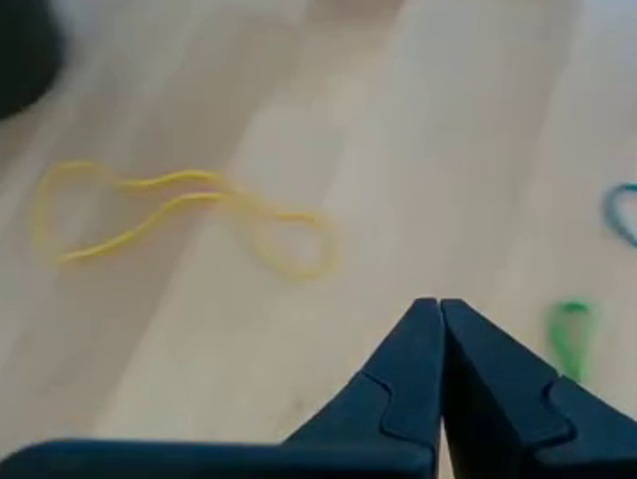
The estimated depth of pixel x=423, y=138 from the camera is 28.9 cm.
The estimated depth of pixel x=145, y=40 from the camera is 30.8 cm.
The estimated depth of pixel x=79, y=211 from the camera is 27.8 cm.
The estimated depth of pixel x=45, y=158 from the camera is 28.7 cm.
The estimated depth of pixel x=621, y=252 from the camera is 26.8 cm.
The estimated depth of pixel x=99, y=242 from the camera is 27.3 cm.
